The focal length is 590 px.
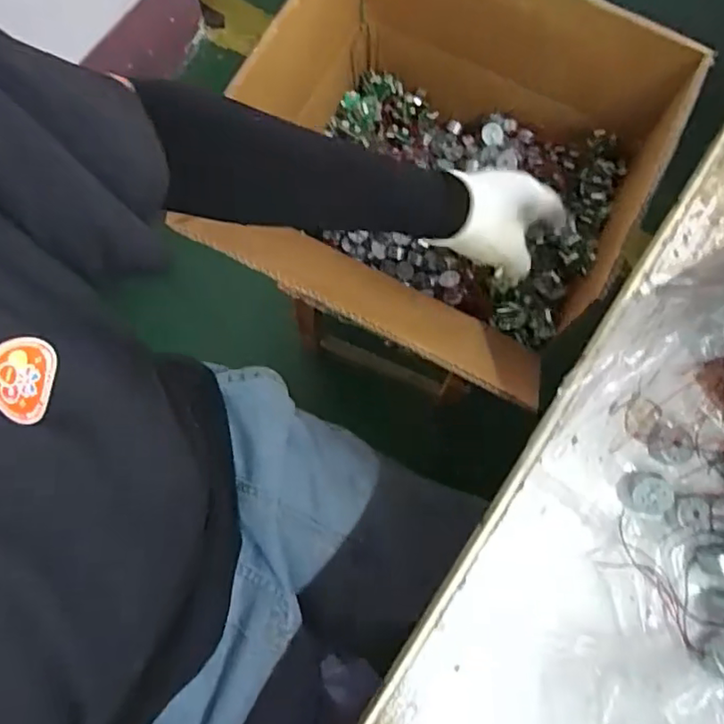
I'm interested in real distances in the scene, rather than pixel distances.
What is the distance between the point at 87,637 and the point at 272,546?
0.484 feet

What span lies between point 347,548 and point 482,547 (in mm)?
195

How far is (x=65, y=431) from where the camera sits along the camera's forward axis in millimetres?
299

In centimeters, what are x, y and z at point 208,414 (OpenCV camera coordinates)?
(-13.1, 4.5, 50.0)

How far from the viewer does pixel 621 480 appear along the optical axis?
0.38 m

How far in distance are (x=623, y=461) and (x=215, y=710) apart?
346mm

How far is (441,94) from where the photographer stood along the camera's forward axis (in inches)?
27.64

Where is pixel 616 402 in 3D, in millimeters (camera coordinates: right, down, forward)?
(170, 27, 388)

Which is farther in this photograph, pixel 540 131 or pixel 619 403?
pixel 540 131

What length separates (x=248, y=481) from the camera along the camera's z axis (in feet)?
1.55

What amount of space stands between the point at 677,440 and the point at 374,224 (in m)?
0.27

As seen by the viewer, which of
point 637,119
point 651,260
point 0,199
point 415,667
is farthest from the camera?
point 637,119

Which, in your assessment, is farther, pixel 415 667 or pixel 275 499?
pixel 275 499

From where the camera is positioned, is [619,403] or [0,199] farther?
[619,403]

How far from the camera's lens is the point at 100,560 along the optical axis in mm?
369

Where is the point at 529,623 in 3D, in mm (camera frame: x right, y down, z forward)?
(102, 160, 353)

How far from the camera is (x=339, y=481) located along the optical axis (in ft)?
1.68

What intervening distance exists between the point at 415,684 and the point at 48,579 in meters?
0.22

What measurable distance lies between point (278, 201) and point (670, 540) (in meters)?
0.36

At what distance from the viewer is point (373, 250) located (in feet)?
2.30

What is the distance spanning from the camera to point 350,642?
503mm

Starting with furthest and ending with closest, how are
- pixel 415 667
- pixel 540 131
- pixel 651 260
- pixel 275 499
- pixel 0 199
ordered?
pixel 540 131 → pixel 275 499 → pixel 651 260 → pixel 415 667 → pixel 0 199

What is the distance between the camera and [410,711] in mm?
345
